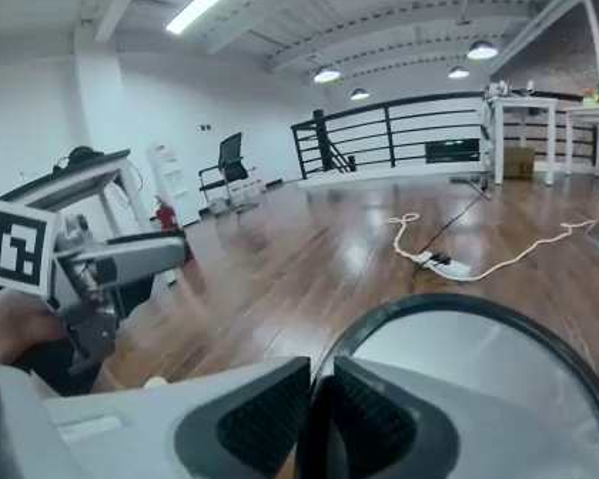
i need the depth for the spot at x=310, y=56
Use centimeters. 369.5 centimeters.
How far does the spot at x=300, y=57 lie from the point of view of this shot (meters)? 3.764 meters.
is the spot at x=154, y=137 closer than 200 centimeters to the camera No.
